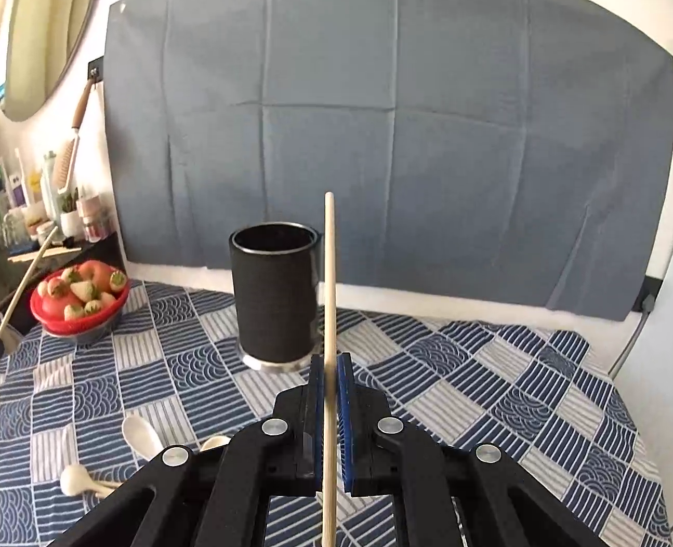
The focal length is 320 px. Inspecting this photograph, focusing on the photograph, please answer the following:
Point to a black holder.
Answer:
(274,292)

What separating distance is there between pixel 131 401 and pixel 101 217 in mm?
470

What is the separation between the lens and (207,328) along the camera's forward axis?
1.481ft

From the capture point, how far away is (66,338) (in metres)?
0.346

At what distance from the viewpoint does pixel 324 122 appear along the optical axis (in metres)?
0.451

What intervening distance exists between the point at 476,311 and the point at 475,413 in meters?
0.228

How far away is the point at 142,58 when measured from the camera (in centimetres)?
42.3

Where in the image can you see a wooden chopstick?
(331, 303)

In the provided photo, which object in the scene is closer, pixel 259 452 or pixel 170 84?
pixel 259 452

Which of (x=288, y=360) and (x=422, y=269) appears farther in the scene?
(x=422, y=269)

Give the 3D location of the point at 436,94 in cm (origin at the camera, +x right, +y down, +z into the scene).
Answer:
(15.1, -26.6, 40.5)

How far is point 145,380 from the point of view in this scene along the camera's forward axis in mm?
341

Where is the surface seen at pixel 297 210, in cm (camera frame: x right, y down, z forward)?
(-6.4, -10.5, 52.2)

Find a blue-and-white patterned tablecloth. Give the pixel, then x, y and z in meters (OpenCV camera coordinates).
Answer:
(480, 387), at (0.191, 0.147, 0.371)

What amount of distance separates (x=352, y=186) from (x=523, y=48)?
37.5 cm

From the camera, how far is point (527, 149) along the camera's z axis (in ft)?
1.350

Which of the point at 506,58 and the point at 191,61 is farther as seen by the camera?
the point at 191,61

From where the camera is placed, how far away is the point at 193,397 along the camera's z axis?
1.087 ft

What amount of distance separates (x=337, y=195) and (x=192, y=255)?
0.322 metres

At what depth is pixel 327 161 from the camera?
0.477 metres
